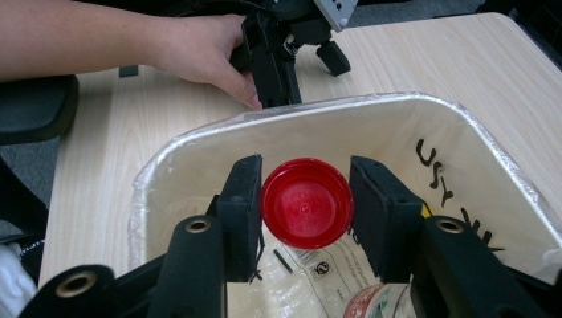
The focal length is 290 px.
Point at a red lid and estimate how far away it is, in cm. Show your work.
Position in the image: (306, 199)
Edges: (307, 158), (307, 248)
Span in the image = 248 − 158 = 90 px
Real span ≈ 2.8 cm
Distance = focal length × real span ÷ span in the image = 290 × 2.8 ÷ 90 = 9.0 cm
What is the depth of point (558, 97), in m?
0.348
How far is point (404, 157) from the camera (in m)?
0.177
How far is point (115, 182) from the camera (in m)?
0.267
